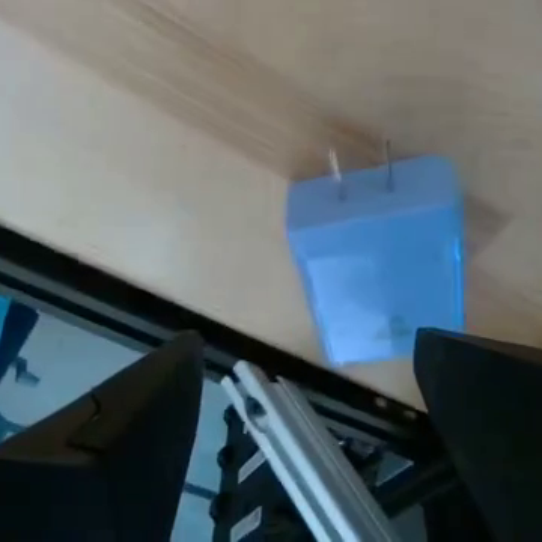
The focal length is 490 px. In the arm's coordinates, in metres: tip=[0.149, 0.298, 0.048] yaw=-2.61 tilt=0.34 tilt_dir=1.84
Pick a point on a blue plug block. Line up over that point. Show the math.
Blue plug block: pixel (380, 279)
Going straight down, the gripper lands at: (318, 265)
Error right in the image: about 0.017 m
Error up in the image: about -0.004 m
Image right, in the arm's axes = (cos(yaw), sin(yaw)) = (cos(-2.61), sin(-2.61)) = (-0.862, -0.507)
Image up, in the arm's axes = (-sin(yaw), cos(yaw)) = (0.507, -0.862)
Move = error right * image right + error up * image up = 0.017 * (-0.862, -0.507) + (-0.004) * (0.507, -0.862) = (-0.017, -0.005) m
New position = tip + move = (0.149, 0.298) + (-0.017, -0.005) = (0.132, 0.293) m
Distance to move = sqrt((-0.017)^2 + (-0.005)^2) = 0.018 m
Lined up before the move (within 0.02 m)? 0.018 < 0.02, so yes
